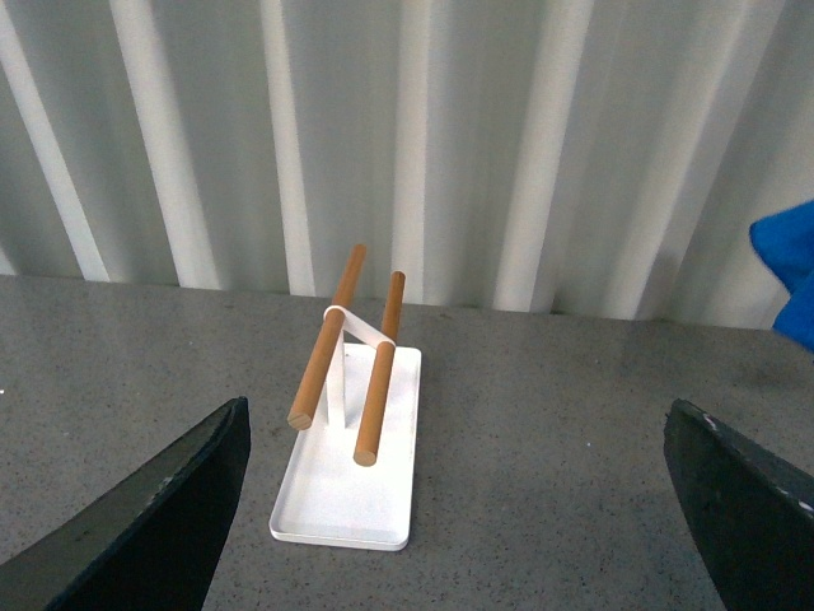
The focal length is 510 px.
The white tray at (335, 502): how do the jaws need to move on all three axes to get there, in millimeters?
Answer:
67 mm to the left, 271 mm down, 204 mm forward.
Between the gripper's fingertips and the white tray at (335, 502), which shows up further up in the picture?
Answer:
The gripper's fingertips.
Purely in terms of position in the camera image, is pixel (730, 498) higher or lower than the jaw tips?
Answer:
Lower.
